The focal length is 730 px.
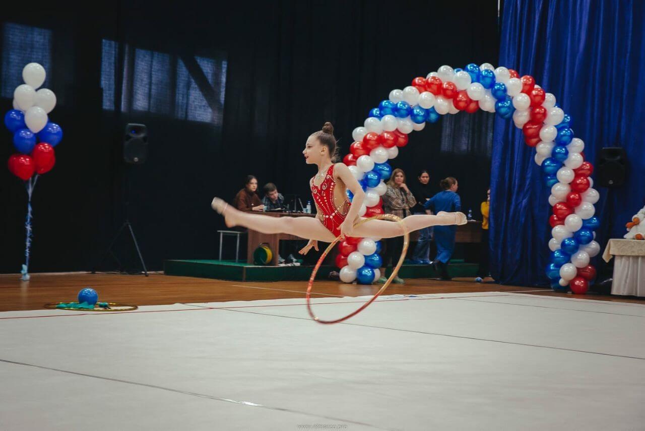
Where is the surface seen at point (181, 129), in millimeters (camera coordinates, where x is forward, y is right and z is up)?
(11078, -2139, 1309)

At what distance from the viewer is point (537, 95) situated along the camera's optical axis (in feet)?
31.4

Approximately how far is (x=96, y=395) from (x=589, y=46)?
9362mm

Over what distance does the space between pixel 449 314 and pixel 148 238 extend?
223 inches

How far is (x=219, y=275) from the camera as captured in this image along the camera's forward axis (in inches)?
391

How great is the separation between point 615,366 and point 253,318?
266 centimetres

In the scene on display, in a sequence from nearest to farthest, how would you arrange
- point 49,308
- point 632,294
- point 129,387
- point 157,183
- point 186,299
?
point 129,387, point 49,308, point 186,299, point 632,294, point 157,183

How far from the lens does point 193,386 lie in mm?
3217

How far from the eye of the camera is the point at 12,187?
9266 mm

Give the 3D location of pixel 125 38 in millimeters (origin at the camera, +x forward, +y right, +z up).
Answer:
(10359, -2795, 2512)

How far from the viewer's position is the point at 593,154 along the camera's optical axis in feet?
33.2

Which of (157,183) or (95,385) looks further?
(157,183)

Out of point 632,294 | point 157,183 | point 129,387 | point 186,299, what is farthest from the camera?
point 157,183

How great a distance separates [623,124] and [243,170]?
5724mm

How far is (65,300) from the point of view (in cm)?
656

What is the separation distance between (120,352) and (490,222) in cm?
816

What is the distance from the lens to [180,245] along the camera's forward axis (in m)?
11.2

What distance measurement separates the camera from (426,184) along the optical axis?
12266 mm

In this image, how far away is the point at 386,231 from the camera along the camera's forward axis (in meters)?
5.27

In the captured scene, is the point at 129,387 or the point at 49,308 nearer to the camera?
the point at 129,387

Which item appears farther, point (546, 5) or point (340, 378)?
point (546, 5)

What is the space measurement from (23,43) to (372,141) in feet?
15.2

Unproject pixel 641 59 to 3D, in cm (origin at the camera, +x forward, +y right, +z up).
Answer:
(988, 431, 211)
